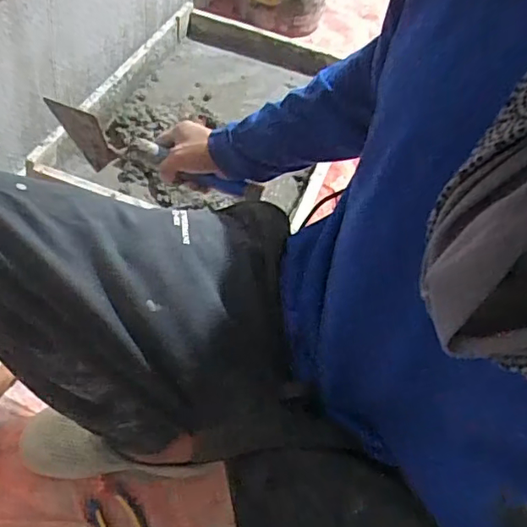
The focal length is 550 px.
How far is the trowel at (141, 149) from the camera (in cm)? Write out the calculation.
Opposite edges: (43, 101), (262, 194)
Physical size ~ 30.5 cm
Size in pixels = sqrt((262 - 43)**2 + (194 - 101)**2) = 238 px
Depth = focal length * physical size / size in pixels = 550 * 30.5 / 238 = 70.5 cm
